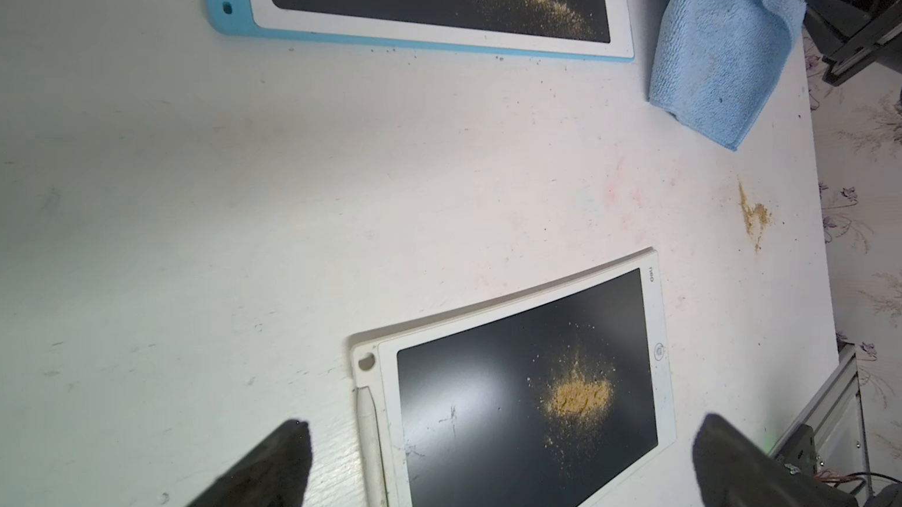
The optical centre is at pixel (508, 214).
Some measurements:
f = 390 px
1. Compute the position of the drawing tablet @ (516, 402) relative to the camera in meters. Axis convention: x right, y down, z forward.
(0.008, 0.111, 0.247)
